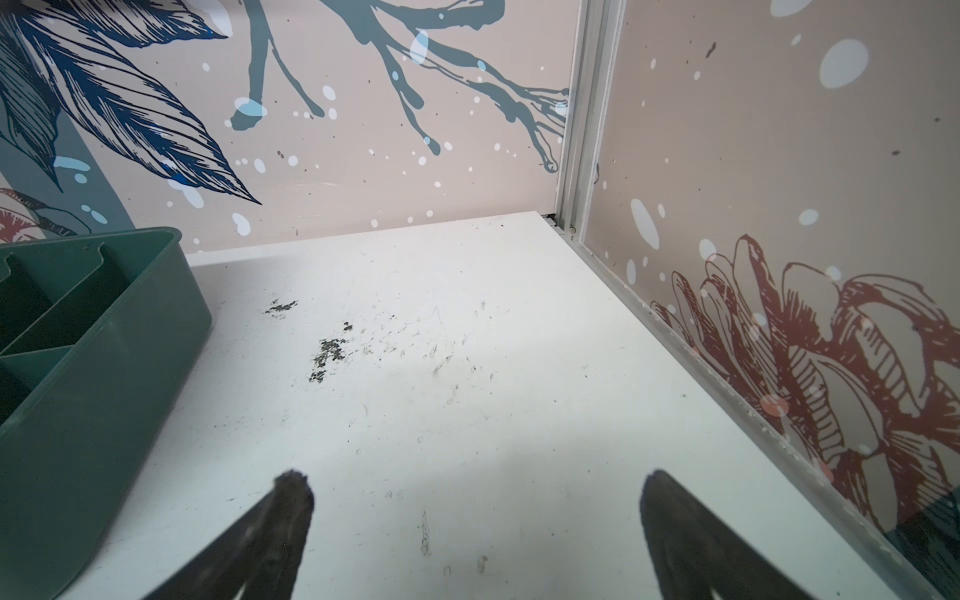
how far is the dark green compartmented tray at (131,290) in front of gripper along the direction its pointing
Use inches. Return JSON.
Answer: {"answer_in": 5.2}
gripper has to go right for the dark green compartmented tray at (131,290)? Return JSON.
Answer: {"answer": false}
